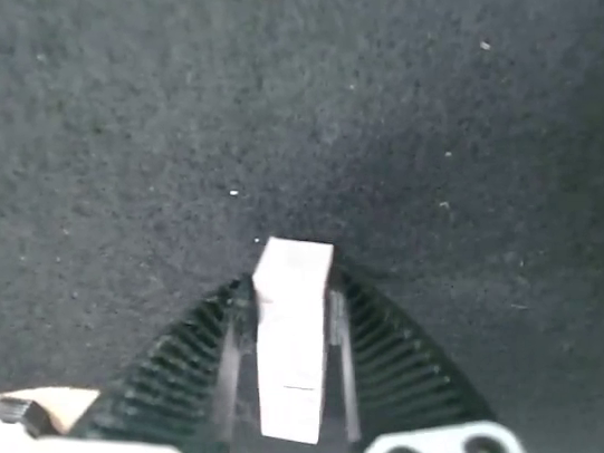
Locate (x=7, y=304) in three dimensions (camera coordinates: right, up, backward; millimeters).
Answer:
(-87, -23, -154)

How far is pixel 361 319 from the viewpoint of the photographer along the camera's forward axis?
11.1cm

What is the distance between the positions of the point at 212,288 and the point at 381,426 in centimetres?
6.5

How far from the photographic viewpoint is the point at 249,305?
120 mm

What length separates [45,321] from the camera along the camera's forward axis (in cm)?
15.6

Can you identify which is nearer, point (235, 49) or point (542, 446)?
point (235, 49)

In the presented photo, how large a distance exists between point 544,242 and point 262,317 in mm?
69

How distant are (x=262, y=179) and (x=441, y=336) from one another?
0.205ft

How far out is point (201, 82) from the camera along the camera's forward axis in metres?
0.108

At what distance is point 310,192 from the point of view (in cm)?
11.6

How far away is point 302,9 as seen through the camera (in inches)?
3.80

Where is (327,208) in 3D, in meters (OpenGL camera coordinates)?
(0.006, 0.004, -0.117)

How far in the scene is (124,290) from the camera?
0.468 feet

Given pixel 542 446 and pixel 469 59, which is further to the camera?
pixel 542 446

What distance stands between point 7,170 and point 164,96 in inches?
1.92

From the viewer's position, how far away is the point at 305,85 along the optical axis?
104mm
